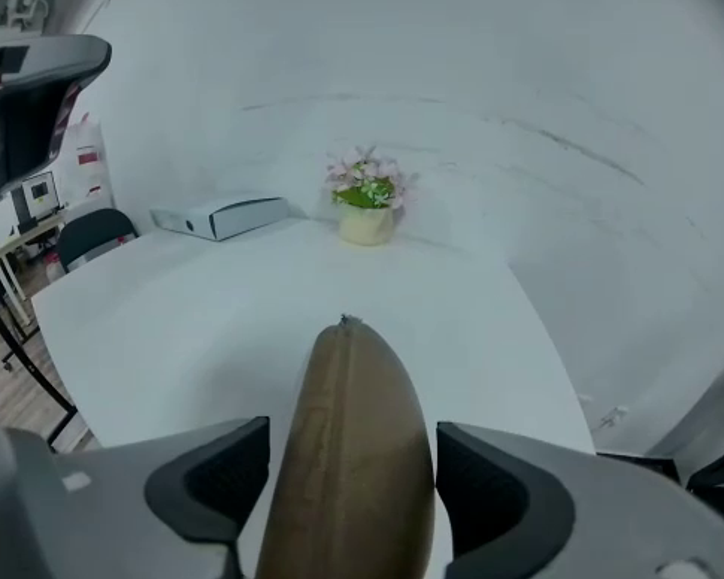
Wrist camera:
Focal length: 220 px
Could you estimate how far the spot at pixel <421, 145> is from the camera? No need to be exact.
roughly 45 cm
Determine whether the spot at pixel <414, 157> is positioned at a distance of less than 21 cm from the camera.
no
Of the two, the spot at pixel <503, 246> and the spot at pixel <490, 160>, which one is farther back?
the spot at pixel <503, 246>
